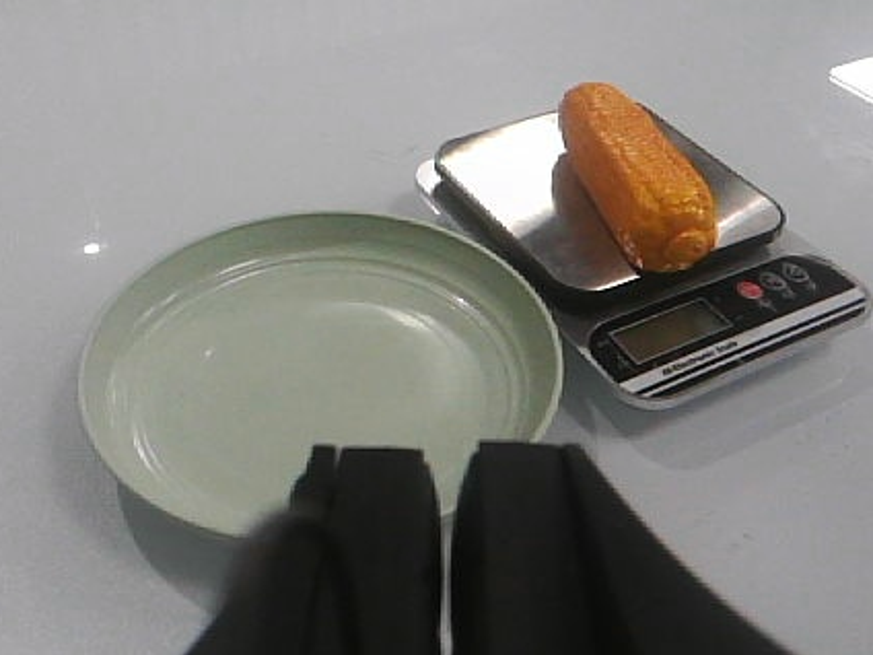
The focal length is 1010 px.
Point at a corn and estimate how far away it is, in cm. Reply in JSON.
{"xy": [649, 196], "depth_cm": 43.6}
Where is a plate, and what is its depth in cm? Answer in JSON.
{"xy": [289, 334], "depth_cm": 45.9}
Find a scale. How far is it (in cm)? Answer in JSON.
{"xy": [668, 338], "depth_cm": 44.2}
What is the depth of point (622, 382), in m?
0.418
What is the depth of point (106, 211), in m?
0.542
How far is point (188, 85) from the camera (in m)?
0.654
